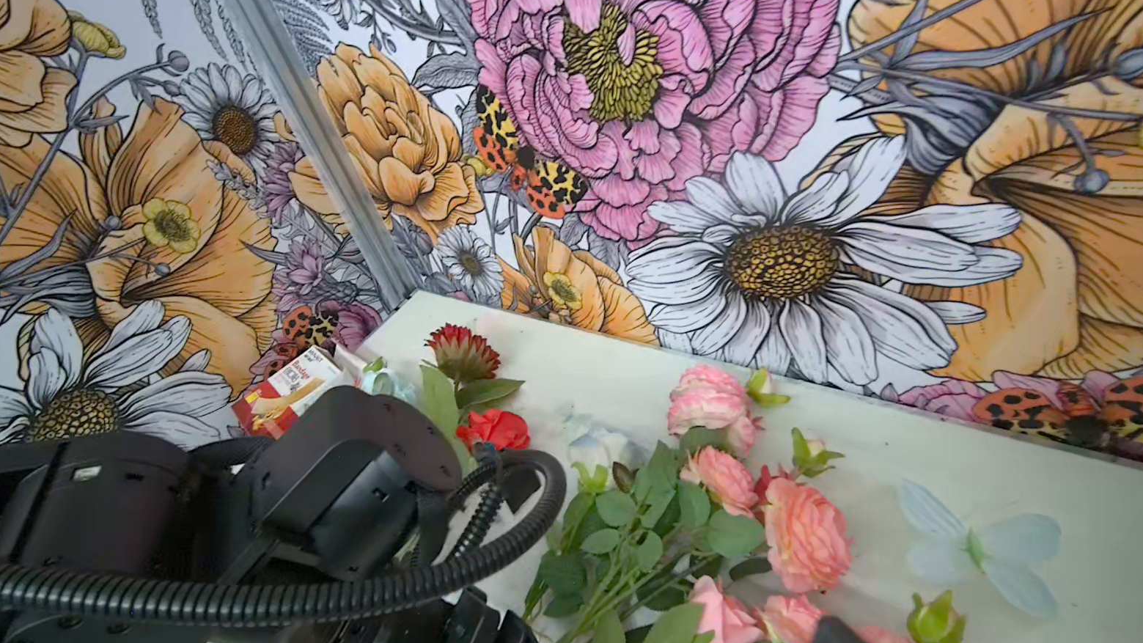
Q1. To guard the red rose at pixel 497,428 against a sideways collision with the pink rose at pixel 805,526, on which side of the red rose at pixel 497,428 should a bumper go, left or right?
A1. right

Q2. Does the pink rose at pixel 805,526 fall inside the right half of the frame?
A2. yes

